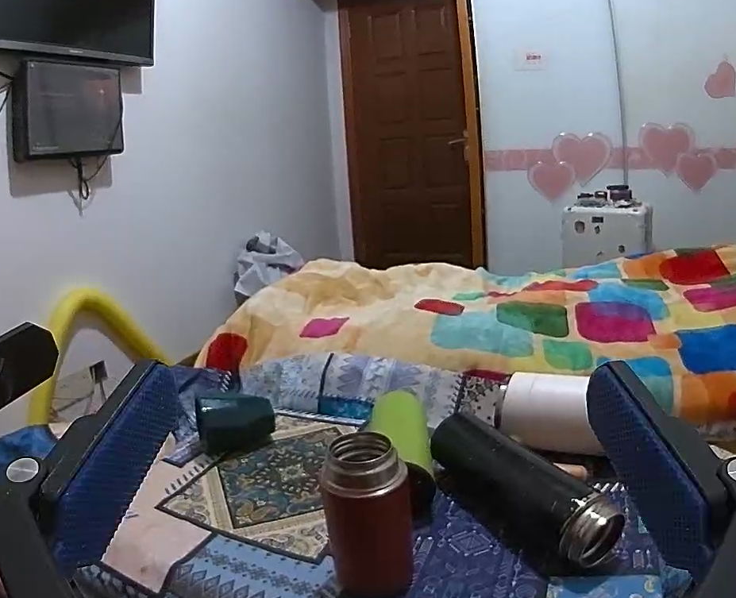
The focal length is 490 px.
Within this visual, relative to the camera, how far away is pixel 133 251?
5.225 ft

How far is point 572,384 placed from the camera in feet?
1.538

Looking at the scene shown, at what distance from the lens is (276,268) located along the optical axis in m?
2.150

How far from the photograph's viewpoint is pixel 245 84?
84.77 inches

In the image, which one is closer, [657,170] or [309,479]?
[309,479]

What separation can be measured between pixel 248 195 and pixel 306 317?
4.603 feet

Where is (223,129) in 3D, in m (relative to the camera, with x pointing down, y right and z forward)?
(-0.740, -0.649, 2.025)

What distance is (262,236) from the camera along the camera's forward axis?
2.151 meters

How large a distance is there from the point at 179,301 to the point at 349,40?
6.843 ft

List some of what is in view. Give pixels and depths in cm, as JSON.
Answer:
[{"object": "black flask", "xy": [525, 487], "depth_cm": 36.1}]

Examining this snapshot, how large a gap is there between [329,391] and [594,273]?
0.773 meters

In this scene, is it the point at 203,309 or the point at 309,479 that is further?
the point at 203,309

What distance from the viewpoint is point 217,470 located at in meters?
0.508

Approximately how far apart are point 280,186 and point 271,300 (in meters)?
1.586

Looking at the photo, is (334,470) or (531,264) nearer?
(334,470)

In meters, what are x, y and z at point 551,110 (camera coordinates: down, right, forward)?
(-0.858, 0.859, 2.054)

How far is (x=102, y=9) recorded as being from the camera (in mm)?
1209

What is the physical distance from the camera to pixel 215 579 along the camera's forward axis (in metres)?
0.339
